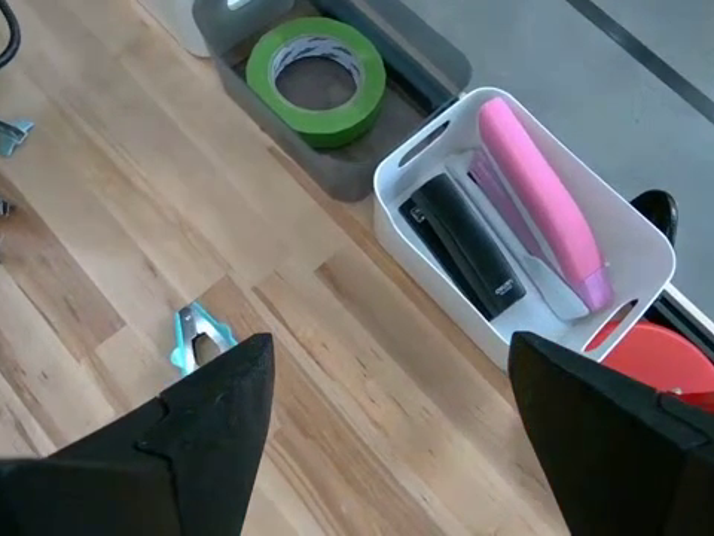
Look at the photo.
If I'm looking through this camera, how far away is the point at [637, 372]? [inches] 14.3 inches
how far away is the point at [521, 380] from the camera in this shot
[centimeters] 10.1 centimeters
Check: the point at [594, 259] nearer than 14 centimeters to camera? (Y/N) N
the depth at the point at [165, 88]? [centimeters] 43.3 centimeters
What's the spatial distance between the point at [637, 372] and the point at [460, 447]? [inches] 5.7 inches
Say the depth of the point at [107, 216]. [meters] 0.392 meters
